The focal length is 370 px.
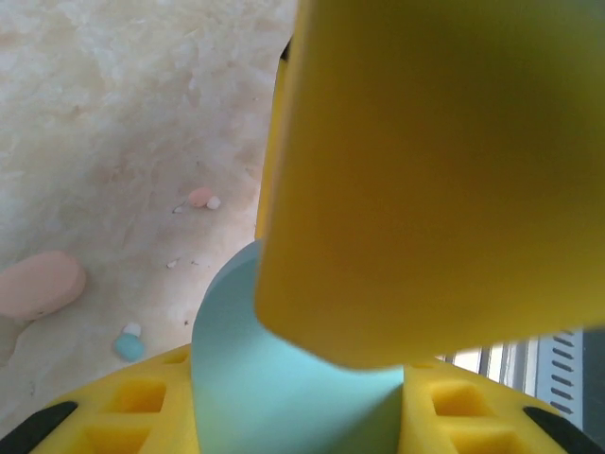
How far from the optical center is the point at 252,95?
404mm

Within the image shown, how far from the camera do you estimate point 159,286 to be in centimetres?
30.0

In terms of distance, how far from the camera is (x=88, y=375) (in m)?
0.265

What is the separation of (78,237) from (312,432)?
0.307m

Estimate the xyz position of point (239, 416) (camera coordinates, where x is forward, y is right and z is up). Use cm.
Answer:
(6.5, -1.0, -3.3)

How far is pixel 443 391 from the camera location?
0.069 meters

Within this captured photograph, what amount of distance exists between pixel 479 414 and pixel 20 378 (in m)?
0.307

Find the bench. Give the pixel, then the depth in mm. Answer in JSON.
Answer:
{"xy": [113, 113], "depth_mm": 369}

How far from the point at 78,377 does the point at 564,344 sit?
1.298 ft

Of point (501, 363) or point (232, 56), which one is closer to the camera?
point (501, 363)

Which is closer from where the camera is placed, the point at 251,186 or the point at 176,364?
the point at 176,364

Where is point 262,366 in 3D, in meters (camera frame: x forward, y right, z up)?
(0.065, -0.006, -0.024)

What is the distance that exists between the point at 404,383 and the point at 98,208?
32.2 centimetres

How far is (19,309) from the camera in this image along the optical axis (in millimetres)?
256

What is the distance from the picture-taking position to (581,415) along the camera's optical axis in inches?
11.70

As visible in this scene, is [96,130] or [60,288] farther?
[96,130]

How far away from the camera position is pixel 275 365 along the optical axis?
0.065 meters

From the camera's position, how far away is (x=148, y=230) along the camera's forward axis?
12.58 inches
